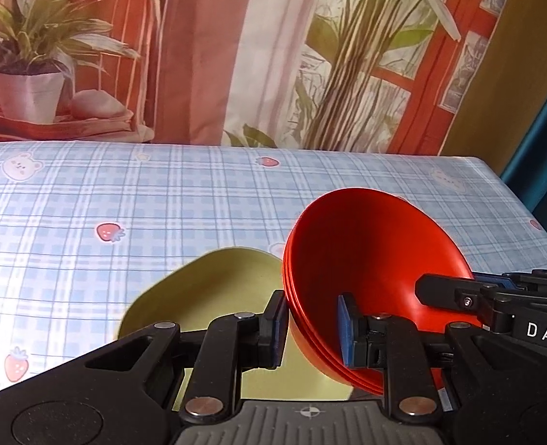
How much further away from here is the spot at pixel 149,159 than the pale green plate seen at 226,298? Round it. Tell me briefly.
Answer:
That's about 14 centimeters.
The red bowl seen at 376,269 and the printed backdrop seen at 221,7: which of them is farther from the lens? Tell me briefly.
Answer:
The printed backdrop.
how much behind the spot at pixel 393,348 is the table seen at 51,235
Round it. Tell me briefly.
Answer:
Roughly 22 centimeters farther from the camera.
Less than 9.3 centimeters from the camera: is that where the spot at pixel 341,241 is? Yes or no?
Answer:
no
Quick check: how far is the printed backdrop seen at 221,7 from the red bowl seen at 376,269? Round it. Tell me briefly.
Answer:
Around 39 centimeters, point to point.
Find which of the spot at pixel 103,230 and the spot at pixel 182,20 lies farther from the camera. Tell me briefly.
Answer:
the spot at pixel 182,20
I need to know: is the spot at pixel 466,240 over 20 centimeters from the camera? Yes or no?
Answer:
yes
